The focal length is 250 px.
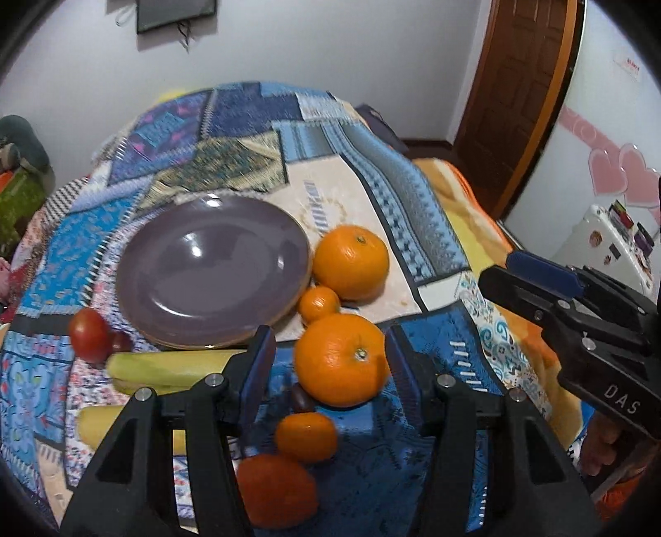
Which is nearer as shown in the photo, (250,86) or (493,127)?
(250,86)

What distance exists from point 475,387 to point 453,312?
2.97 inches

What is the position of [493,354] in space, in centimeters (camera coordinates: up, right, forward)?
(-8.1, 15.0, 19.1)

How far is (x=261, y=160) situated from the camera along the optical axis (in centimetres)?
38.9

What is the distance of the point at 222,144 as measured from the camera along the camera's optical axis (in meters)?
0.39

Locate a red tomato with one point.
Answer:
(89,335)

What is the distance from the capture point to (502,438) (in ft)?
0.16

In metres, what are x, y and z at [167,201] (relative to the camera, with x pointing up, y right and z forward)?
(0.086, -0.215, 0.276)

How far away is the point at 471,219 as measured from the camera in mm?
294

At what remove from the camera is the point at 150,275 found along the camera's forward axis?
19.7cm

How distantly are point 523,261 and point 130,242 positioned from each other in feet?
1.12

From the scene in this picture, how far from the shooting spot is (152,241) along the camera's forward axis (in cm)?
21.9

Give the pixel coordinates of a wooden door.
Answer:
(517,83)

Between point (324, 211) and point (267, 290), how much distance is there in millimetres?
126

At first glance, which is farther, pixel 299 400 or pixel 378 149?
pixel 378 149

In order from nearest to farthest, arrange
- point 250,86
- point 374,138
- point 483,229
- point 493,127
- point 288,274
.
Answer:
point 288,274, point 483,229, point 374,138, point 250,86, point 493,127

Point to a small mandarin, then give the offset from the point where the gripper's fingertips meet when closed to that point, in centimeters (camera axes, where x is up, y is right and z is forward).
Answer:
[319,304], offset (0.7, -0.9, 5.8)

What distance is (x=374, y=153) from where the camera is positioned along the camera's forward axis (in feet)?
1.25

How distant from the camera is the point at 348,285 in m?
0.20

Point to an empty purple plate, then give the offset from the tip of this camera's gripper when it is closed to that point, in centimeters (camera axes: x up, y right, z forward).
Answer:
(207,269), offset (3.3, -11.7, 9.0)

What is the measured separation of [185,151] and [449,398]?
1.684 ft
